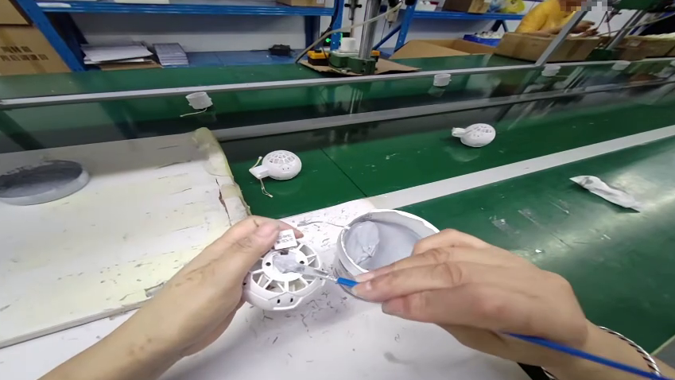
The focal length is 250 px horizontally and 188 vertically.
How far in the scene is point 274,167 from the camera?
395mm

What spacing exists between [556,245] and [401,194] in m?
0.229

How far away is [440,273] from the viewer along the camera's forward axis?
11.1cm

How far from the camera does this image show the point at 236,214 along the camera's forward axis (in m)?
0.303

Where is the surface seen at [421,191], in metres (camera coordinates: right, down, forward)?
(0.140, 0.004, 0.428)

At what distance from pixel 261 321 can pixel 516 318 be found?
229 mm

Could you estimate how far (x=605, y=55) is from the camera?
1520 millimetres

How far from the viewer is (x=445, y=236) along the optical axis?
142mm

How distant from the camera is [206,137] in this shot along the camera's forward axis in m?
0.467

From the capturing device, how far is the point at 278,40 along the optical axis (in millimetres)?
2376

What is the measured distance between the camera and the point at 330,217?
1.146 ft

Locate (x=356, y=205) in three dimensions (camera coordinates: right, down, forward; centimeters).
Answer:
(2.8, 3.2, 37.6)

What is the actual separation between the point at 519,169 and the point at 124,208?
678 mm

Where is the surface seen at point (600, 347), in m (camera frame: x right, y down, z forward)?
(0.146, 0.116, 0.140)

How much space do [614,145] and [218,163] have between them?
0.836 meters

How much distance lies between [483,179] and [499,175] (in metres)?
0.045

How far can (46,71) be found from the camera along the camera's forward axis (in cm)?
148.3
